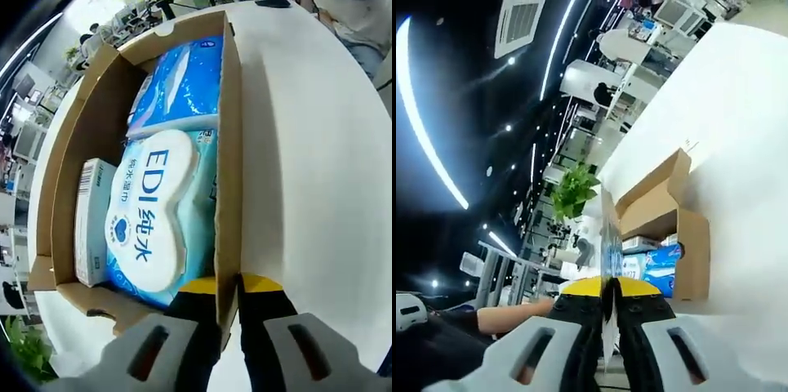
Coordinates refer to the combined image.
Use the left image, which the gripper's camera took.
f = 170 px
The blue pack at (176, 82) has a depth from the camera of 13 centimetres.
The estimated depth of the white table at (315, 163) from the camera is 12 centimetres.
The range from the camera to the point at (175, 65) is 14 centimetres.
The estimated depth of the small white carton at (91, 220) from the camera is 13 centimetres.
